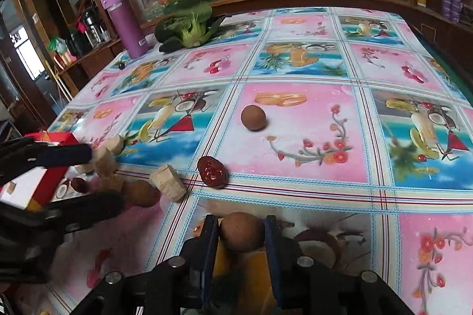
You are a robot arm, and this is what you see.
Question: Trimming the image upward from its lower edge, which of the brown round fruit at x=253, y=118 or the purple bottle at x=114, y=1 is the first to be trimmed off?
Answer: the brown round fruit

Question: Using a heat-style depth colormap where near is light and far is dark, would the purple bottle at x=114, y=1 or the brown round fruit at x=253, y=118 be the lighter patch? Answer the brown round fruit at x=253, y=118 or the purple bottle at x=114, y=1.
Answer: the brown round fruit

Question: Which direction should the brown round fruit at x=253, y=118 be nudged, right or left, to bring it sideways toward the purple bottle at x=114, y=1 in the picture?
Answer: left

